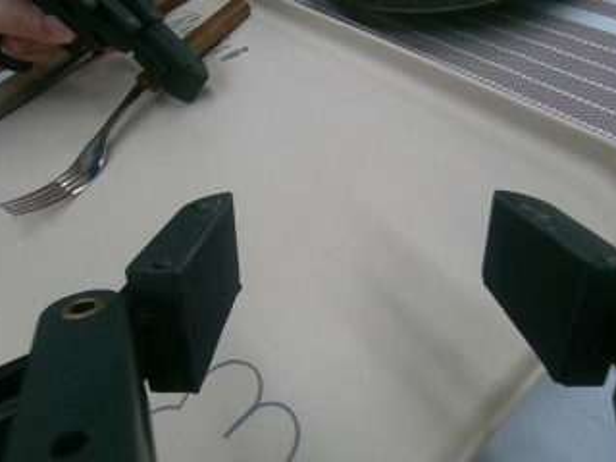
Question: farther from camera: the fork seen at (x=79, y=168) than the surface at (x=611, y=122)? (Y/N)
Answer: Y

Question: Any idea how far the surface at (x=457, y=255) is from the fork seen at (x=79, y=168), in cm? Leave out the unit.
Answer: 21.7

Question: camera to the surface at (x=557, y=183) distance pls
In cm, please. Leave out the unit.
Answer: 16.6

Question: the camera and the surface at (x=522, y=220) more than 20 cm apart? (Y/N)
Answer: N

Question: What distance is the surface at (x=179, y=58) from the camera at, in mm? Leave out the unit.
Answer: 244

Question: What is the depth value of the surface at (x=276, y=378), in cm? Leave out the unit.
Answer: 15.6

